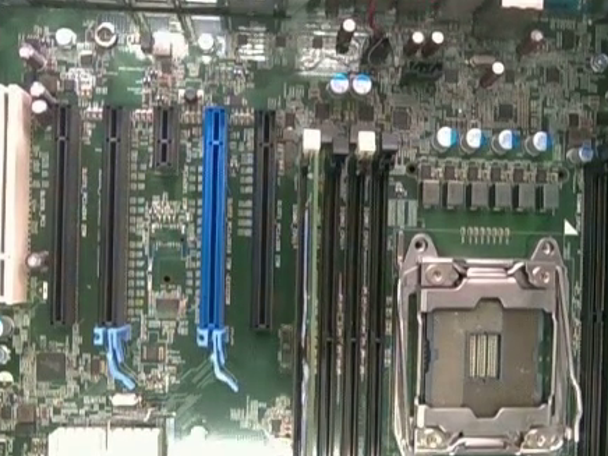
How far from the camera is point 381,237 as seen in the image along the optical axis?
237mm

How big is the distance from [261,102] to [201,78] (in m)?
0.03

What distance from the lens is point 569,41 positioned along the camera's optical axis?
25.3 centimetres

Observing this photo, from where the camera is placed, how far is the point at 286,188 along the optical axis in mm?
238

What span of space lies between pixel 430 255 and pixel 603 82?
0.11 metres

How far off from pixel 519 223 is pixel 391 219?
5.7 centimetres

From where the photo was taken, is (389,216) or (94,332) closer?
(94,332)

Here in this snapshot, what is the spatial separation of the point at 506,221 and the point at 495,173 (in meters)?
0.02

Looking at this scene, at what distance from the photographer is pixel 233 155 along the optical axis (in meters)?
0.24

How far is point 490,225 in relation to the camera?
0.797ft

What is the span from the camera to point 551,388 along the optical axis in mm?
234

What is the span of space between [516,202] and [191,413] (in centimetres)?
16.6

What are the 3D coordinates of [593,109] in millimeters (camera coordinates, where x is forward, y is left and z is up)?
(251, -129, 52)

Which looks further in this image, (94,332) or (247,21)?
(247,21)

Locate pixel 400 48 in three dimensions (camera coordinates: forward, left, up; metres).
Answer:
(0.246, -0.042, 0.078)

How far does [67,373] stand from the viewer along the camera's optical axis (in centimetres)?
22.4

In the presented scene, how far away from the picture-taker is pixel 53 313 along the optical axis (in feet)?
0.71

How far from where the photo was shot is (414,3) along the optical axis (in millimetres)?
239

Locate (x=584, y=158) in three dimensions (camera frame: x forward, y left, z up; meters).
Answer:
(0.241, -0.121, 0.030)

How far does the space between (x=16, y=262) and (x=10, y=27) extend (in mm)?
100
